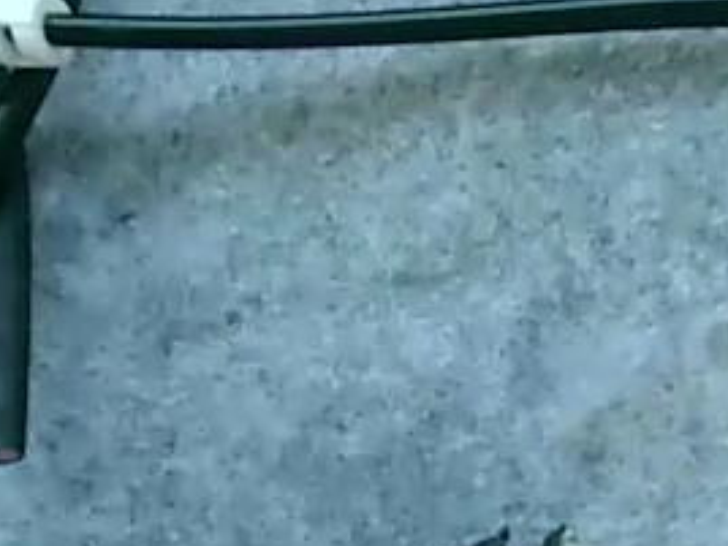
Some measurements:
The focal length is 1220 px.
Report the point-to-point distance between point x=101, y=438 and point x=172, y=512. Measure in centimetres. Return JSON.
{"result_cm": 1.3}
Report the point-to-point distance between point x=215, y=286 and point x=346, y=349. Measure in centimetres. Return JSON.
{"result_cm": 1.9}
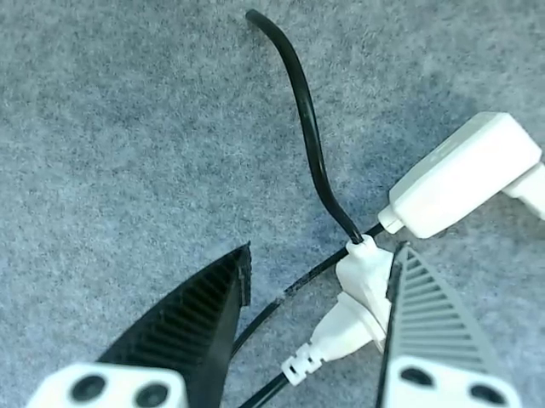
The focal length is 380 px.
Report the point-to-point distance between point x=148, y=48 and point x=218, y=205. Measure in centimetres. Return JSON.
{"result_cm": 8.7}
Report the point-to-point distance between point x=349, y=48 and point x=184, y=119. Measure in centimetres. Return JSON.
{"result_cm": 8.6}
